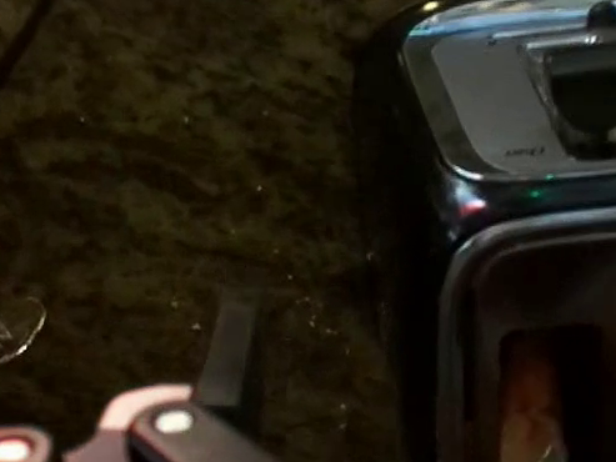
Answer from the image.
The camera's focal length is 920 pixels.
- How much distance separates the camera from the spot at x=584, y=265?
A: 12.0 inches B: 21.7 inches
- A
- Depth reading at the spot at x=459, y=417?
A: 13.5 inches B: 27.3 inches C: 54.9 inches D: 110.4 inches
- A
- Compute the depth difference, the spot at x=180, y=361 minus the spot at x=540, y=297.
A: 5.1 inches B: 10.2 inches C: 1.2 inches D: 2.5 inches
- B
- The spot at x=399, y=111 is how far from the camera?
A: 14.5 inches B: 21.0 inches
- A
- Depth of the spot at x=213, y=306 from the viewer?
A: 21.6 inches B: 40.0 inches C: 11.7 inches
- A
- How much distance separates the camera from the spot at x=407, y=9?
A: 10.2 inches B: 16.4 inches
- B
